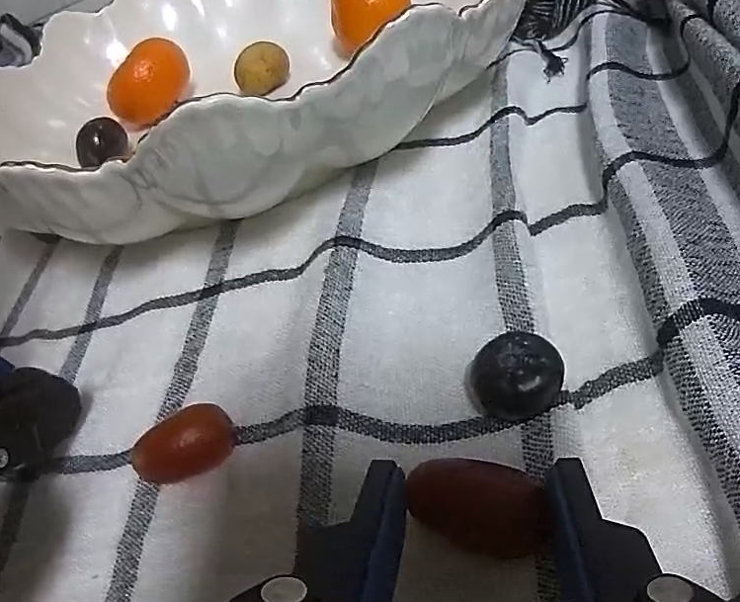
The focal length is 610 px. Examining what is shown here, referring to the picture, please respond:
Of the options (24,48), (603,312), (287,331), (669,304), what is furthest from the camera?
(24,48)

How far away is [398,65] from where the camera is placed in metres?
0.162

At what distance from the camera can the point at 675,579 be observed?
72 millimetres

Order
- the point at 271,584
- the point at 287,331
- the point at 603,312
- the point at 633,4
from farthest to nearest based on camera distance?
the point at 633,4, the point at 287,331, the point at 603,312, the point at 271,584

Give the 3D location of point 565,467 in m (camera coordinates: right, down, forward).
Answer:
(0.037, 0.032, 0.111)

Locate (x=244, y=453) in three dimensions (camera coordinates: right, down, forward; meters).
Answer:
(-0.033, 0.039, 0.154)

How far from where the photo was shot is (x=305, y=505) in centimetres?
13.8

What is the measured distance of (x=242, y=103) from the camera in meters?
0.145

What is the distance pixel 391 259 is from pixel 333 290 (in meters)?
0.021

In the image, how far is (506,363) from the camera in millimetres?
140

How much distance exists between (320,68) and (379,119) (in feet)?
0.409

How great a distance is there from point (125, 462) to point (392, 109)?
132 millimetres

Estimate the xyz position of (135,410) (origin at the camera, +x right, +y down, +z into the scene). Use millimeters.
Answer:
(-73, 33, 176)

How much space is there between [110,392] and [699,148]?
21.2 cm

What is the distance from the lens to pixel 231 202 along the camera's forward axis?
7.24 inches

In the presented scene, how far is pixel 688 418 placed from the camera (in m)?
0.126

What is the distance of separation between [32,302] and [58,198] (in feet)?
0.292

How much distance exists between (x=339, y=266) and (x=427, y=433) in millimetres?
62

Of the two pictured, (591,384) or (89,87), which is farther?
(89,87)

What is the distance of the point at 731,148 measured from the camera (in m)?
0.163

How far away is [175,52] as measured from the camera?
280mm

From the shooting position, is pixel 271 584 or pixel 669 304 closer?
pixel 271 584

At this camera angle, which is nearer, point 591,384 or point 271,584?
point 271,584
